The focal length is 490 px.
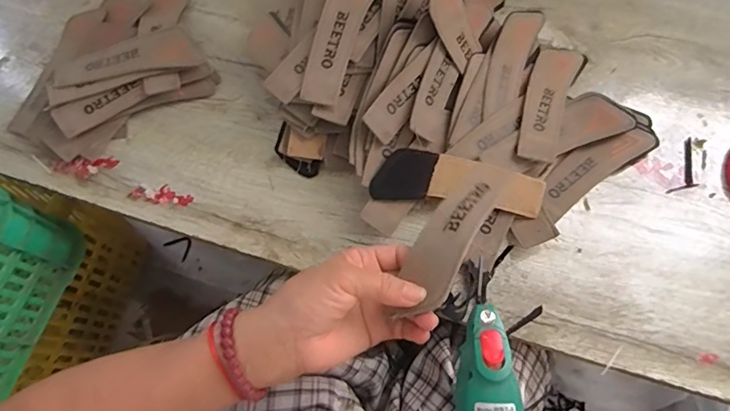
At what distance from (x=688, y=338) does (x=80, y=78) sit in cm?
67.8

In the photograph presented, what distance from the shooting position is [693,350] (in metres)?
0.460

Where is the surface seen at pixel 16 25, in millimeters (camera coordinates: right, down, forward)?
(-434, -224, 609)

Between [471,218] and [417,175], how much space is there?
0.452 feet

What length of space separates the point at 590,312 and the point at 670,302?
7.8 cm

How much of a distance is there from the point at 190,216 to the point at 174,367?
0.678 ft

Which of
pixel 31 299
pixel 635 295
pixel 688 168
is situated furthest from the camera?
pixel 31 299

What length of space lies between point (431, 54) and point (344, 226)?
195mm

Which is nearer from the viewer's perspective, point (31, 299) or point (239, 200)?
point (239, 200)

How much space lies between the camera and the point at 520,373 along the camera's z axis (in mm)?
482

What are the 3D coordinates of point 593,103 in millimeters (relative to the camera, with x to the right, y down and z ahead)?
(244, -109, 522)

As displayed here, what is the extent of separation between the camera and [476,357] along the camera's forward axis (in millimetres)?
314

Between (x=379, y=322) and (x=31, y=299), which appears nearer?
(x=379, y=322)

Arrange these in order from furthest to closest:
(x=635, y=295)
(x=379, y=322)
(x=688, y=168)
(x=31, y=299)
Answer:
1. (x=31, y=299)
2. (x=688, y=168)
3. (x=635, y=295)
4. (x=379, y=322)

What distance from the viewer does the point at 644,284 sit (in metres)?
0.480

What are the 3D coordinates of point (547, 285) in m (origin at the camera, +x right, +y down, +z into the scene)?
(0.180, 0.079, 0.482)

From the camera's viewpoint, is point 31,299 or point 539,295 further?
point 31,299

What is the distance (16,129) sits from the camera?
54.8 centimetres

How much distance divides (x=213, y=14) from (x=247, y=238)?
301 millimetres

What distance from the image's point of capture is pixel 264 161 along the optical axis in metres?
0.533

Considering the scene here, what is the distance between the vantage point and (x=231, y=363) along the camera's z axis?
1.079ft

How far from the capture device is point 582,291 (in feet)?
1.570

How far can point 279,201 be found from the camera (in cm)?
51.9
